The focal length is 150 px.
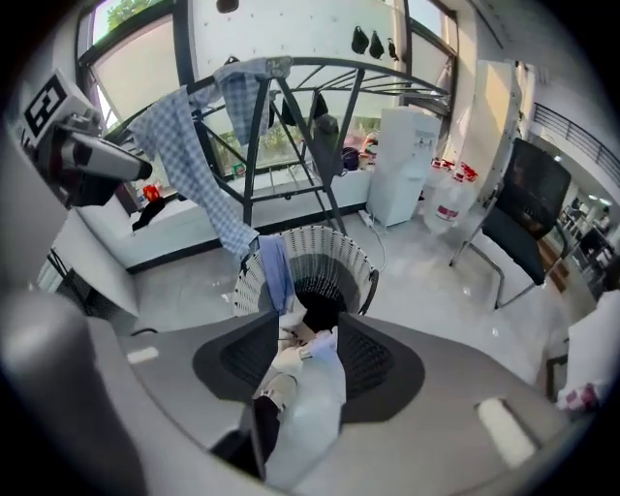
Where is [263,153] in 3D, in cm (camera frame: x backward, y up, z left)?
(-105.9, 73.0, 39.3)

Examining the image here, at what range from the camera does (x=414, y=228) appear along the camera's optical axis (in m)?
1.09

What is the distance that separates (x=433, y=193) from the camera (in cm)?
98.1

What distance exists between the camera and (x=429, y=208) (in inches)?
40.67

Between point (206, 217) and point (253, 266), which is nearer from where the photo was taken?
point (253, 266)

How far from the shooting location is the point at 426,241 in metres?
0.99

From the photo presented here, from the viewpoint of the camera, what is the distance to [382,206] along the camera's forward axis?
1069 millimetres

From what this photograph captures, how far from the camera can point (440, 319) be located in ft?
1.98

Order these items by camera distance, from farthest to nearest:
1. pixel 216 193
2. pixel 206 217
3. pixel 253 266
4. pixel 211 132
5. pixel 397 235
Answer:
pixel 397 235 > pixel 206 217 > pixel 211 132 > pixel 253 266 > pixel 216 193

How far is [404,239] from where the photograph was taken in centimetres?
101.9

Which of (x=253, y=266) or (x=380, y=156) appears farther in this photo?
(x=380, y=156)

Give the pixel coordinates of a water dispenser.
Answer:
(403, 160)

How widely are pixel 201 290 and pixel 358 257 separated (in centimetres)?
98.4

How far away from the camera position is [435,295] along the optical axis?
698 mm

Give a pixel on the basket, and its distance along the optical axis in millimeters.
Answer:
(355, 253), 487 millimeters

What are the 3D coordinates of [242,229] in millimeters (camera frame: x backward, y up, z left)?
(-433, 43, 214)

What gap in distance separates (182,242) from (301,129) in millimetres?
1157

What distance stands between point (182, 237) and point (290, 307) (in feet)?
3.17

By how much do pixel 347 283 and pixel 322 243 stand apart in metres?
0.20
